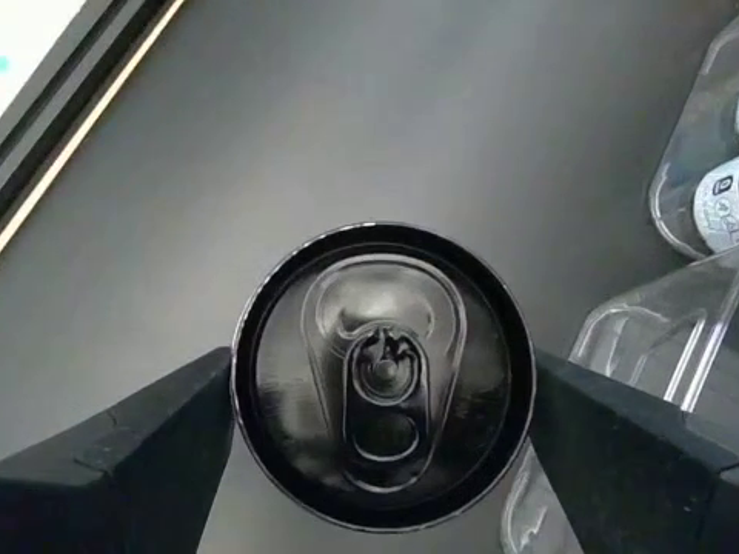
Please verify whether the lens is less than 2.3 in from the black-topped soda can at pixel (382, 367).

No.

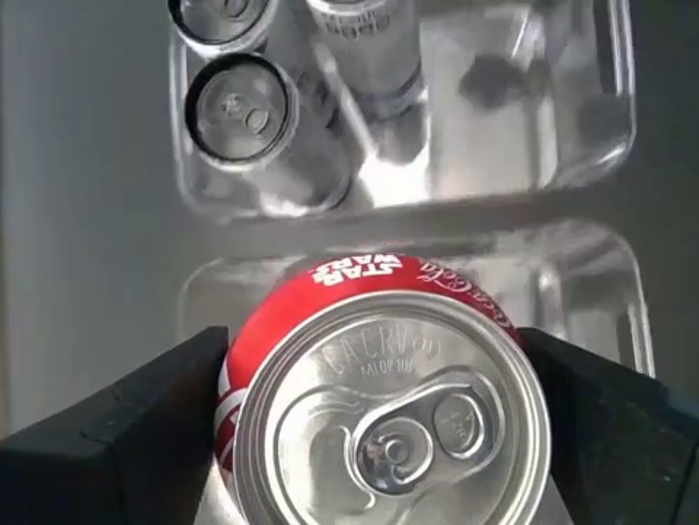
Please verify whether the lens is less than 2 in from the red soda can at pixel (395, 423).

No.

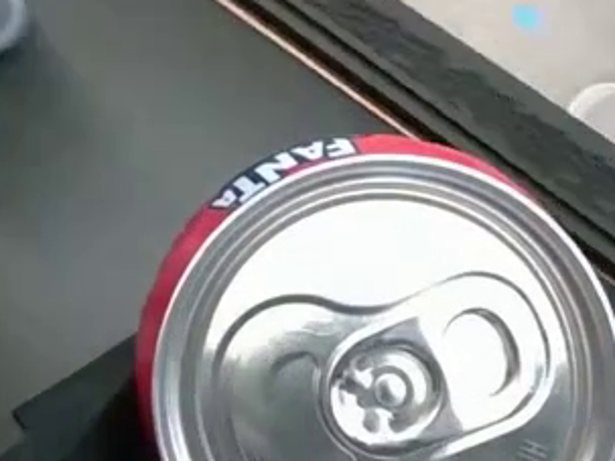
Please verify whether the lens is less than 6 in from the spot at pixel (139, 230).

No.

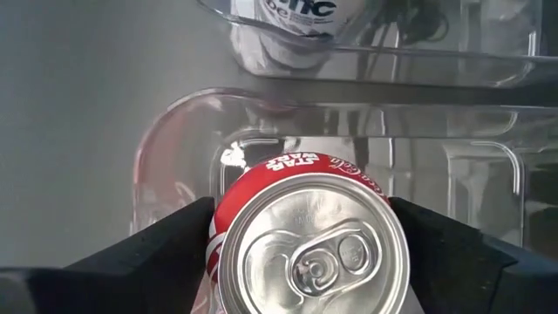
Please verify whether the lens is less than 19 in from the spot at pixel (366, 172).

Yes.

